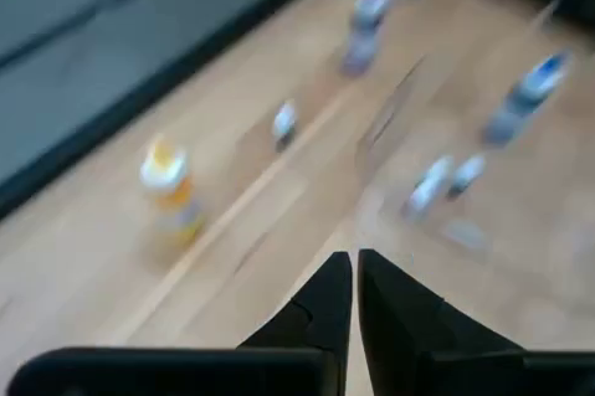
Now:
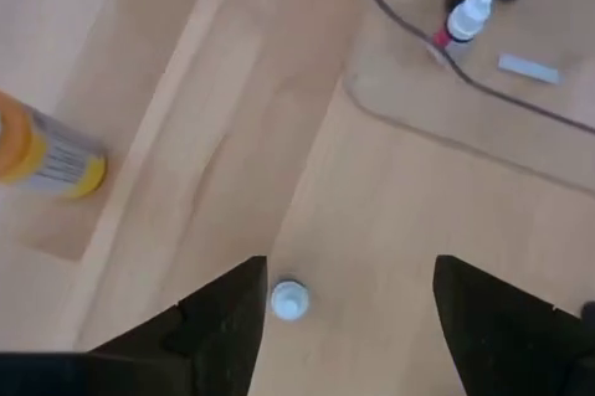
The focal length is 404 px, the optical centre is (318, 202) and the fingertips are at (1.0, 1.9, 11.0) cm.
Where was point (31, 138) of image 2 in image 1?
[190, 189]
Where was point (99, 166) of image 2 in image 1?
[198, 225]
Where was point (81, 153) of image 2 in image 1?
[198, 209]
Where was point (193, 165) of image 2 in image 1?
[246, 243]
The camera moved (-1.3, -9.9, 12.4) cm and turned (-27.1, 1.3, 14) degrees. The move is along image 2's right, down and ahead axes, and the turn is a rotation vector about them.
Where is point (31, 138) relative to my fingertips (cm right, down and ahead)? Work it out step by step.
Match in image 1: (190, 189)
Lens distortion: small
With the camera's turn undone = (190, 189) rotated by (27.1, -1.3, -14) degrees = (139, 20)
Disparity in y = 20 - 138 = -118 px
Pixels from centre = 20 - 202 = -182 px
Depth = (focal length · move down - pixels from centre · move ahead) / disparity = (404 · (-9.9) - (-182) · 12.4) / (-118) = (-3999.6 - (-2256.8)) / (-118) = -1742.8 / (-118) = 14.8 cm
Right of the camera ≈ -10.7 cm
Down from the camera ≈ -2.4 cm
From the fingertips = (right, down, depth) - fingertips = (-10.7, -2.4, 14.8) - (1.0, 1.9, 11.0) = (-11.7, -4.3, 3.8) cm
If I closed now, would that point be between the fingertips? no
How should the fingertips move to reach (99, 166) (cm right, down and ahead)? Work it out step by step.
Match in image 1: (198, 225)
Lens distortion: small
With the camera's turn undone = (198, 225) rotated by (27.1, -1.3, -14) degrees = (164, 59)
Disparity in y = 59 - 166 = -107 px
Pixels from centre = 59 - 202 = -143 px
Depth = (focal length · move down - pixels from centre · move ahead) / disparity = (404 · (-9.9) - (-143) · 12.4) / (-107) = (-3999.6 - (-1773.2)) / (-107) = -2226.4 / (-107) = 20.8 cm
Right of the camera = (x - centre x) · depth / focal length = (99 - 318) · 20.8 / 404 = -11.3 cm
Down from the camera = (y - centre y) · depth / focal length = (166 - 202) · 20.8 / 404 = -1.9 cm
From the fingertips = (right, down, depth) - fingertips = (-11.3, -1.9, 20.8) - (1.0, 1.9, 11.0) = (-12.3, -3.8, 9.8) cm
If I closed now, would that point be between the fingertips? no
